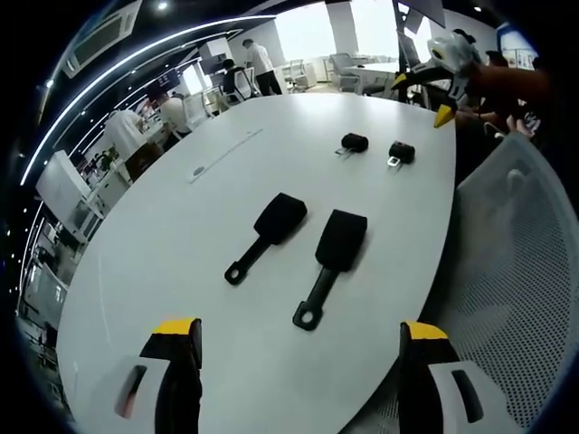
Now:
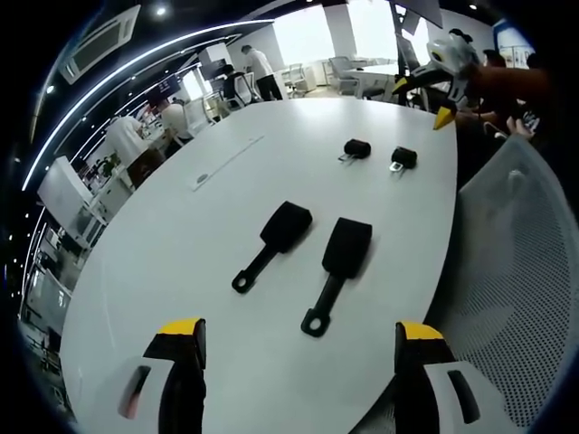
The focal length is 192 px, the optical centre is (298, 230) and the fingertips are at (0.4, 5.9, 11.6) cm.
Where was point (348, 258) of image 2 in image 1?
[342, 251]
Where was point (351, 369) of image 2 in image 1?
[344, 364]
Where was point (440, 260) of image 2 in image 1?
[436, 255]
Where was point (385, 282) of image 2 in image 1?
[380, 276]
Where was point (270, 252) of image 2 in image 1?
[263, 244]
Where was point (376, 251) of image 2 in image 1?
[371, 244]
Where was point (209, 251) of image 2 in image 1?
[204, 243]
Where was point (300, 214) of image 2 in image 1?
[295, 206]
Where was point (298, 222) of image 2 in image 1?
[293, 214]
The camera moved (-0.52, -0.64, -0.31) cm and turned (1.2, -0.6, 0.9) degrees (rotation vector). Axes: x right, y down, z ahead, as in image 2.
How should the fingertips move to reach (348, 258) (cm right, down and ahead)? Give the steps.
In image 1: (342, 251)
Lens distortion: small
With the camera's turn undone = (342, 251) rotated by (-1.2, 0.6, -0.9) degrees = (345, 254)
Parallax in y = 254 - 258 = -4 px, too small to triangulate
Depth by eye ≈ 22.5 cm
Right of the camera ≈ 6.1 cm
Down from the camera ≈ 3.4 cm
From the fingertips = (right, down, depth) - fingertips = (6.1, 3.4, 22.5) - (0.4, 5.9, 11.6) = (5.7, -2.5, 10.9) cm
Between the fingers? no
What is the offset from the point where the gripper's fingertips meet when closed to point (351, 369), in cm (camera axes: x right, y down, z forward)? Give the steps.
In image 1: (344, 364)
Lens distortion: too large to triangulate
Depth by eye ≈ 16.8 cm
Right of the camera ≈ 6.0 cm
Down from the camera ≈ 15.6 cm
From the fingertips = (right, down, depth) - fingertips = (6.0, 15.6, 16.8) - (0.4, 5.9, 11.6) = (5.6, 9.7, 5.2) cm
Between the fingers? no
